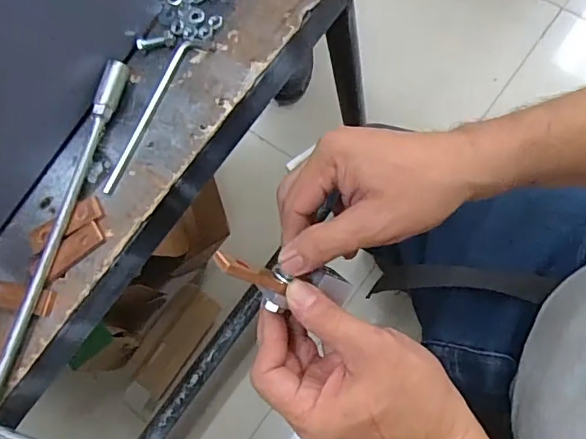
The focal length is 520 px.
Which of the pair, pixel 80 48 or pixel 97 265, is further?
pixel 80 48

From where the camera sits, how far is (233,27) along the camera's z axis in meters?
0.429

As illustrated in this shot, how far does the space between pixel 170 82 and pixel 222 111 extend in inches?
2.23

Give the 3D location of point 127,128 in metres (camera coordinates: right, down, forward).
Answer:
(-0.132, -0.073, 0.423)

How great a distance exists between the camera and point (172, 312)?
102.5 cm

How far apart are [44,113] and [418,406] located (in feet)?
1.232

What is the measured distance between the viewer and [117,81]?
413 mm

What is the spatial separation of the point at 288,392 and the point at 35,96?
1.086 feet

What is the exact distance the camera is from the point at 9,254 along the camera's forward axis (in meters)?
0.405

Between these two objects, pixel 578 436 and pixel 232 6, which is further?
pixel 232 6

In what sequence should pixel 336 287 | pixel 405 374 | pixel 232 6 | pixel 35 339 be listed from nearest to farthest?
pixel 405 374, pixel 336 287, pixel 35 339, pixel 232 6

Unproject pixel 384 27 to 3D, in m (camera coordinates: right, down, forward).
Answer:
(0.209, -0.435, 1.182)

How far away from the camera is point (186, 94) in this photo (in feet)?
1.369

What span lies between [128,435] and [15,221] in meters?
0.673

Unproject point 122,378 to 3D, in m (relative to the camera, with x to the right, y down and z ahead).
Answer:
(-0.321, 0.300, 0.981)

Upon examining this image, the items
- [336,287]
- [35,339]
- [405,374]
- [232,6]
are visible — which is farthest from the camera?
[232,6]

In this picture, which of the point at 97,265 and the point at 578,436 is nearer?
the point at 578,436

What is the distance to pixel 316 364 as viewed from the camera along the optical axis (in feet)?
1.050

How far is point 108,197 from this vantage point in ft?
1.314

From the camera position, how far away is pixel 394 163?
281mm

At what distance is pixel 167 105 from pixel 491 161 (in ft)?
0.837

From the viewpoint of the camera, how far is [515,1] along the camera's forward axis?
111.4 centimetres

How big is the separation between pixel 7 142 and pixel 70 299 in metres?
0.152
